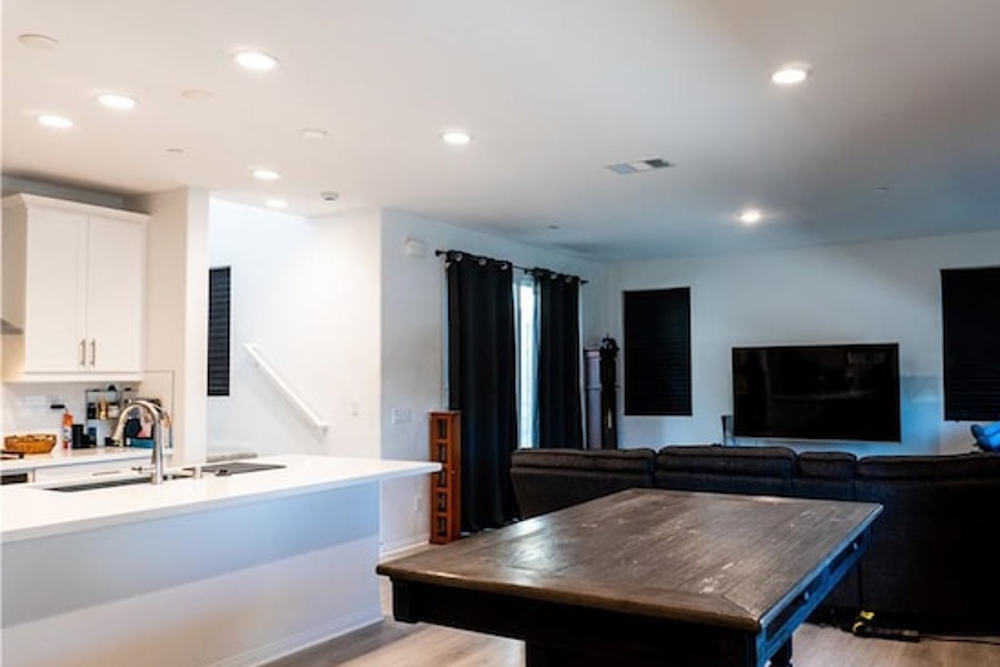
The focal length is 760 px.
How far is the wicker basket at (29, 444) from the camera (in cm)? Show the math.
Edges: (3, 444), (56, 444)
True size ≈ 31.4 cm
Size in the image = 56 − 3 = 53 px
Distance from the camera = focal length × true size ÷ size in the image = 760 × 31.4 ÷ 53 = 450.3 cm
